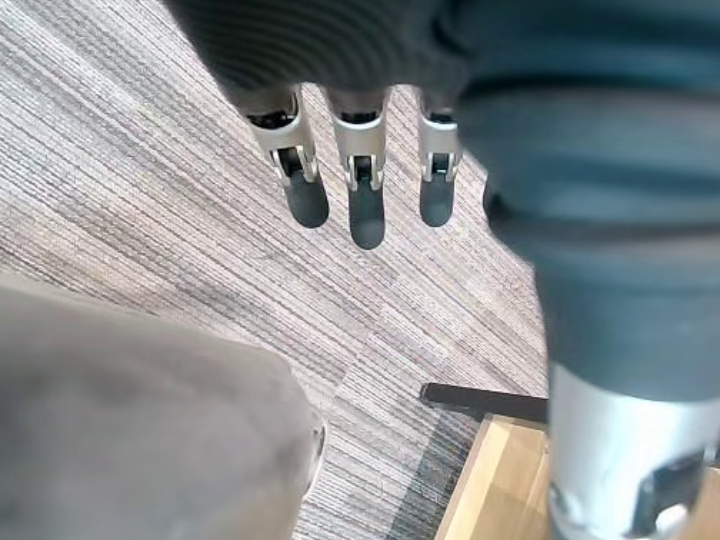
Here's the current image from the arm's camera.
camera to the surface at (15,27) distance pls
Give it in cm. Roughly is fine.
About 37 centimetres from the camera.
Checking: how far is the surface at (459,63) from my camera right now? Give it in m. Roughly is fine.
Around 0.05 metres.
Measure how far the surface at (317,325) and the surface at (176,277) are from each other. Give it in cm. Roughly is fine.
Approximately 14 centimetres.
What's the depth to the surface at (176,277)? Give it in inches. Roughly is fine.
15 inches or so.
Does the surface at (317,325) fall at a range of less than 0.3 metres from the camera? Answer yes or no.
No
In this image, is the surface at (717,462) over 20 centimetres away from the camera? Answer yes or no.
Yes
